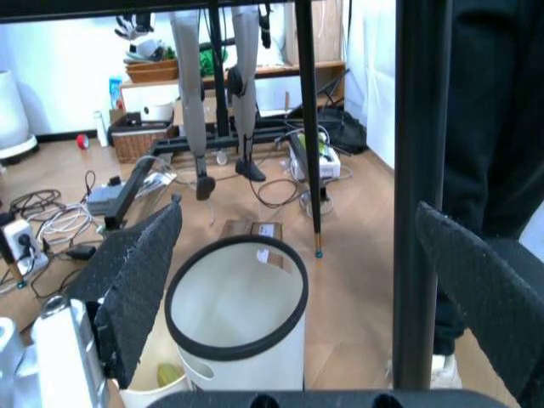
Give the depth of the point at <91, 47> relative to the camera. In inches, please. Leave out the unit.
90.1
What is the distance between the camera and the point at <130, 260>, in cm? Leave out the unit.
8.0
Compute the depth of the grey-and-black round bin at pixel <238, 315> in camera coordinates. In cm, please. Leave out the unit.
57.9
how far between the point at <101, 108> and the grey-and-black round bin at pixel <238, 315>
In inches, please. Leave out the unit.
98.4
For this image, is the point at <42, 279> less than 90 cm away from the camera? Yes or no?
No.
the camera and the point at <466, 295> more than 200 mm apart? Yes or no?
No.
